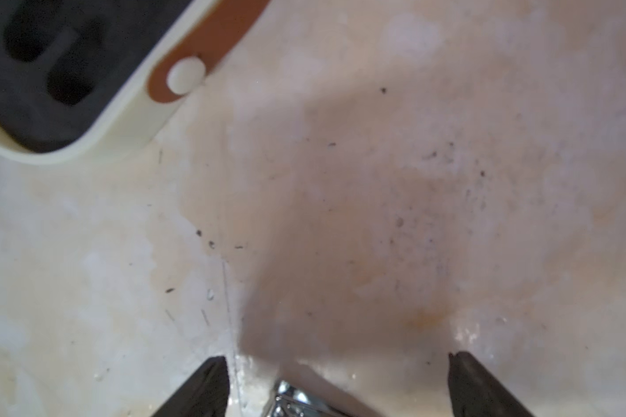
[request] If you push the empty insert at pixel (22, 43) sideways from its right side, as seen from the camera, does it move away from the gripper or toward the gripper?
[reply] Away from the gripper.
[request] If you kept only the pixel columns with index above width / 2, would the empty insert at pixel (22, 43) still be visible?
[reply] No.
